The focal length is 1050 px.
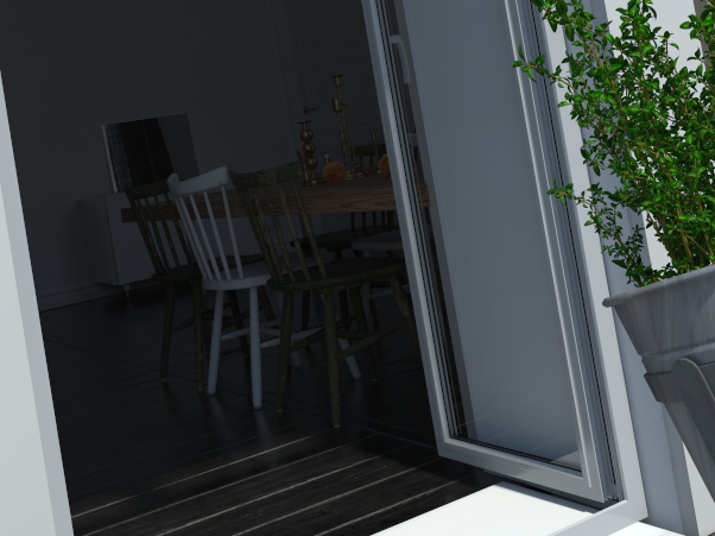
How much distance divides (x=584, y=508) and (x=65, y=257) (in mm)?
5790

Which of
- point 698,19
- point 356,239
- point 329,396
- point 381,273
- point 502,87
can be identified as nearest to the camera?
point 698,19

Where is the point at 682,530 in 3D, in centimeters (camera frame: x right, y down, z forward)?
(63, 50, 219)

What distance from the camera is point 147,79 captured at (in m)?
7.79

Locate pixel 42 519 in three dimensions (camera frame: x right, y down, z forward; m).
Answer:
(-0.42, 0.33, 1.45)

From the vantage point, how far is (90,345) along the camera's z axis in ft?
18.3

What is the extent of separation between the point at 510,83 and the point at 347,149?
1292cm

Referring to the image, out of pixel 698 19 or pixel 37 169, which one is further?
pixel 37 169

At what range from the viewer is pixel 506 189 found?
52.9ft

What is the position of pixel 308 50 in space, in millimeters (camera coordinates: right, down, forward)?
(-409, -1811, 8607)

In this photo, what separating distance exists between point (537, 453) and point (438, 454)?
13091 mm

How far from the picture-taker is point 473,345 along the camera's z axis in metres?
15.2

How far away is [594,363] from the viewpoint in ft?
7.38

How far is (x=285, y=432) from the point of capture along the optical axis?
3.36 meters

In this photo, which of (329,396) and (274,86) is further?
(274,86)

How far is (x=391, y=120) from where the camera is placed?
2.59m

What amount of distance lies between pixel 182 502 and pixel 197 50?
5.68 metres

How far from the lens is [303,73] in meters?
8.59

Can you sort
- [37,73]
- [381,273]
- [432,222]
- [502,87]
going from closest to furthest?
[381,273], [37,73], [432,222], [502,87]

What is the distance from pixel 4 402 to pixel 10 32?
6.40m

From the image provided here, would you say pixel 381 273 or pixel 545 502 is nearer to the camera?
pixel 545 502

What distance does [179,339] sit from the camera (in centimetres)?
535

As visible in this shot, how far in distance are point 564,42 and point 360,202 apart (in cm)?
102
